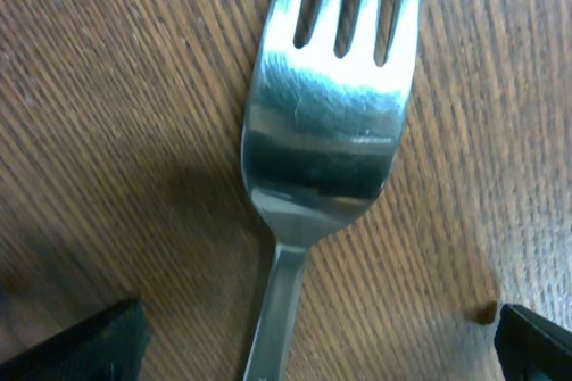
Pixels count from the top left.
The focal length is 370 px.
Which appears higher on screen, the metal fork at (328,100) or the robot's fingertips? The metal fork at (328,100)
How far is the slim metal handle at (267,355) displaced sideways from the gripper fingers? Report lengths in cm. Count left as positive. 1.3
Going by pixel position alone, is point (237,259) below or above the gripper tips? Above
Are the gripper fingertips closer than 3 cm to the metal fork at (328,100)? No
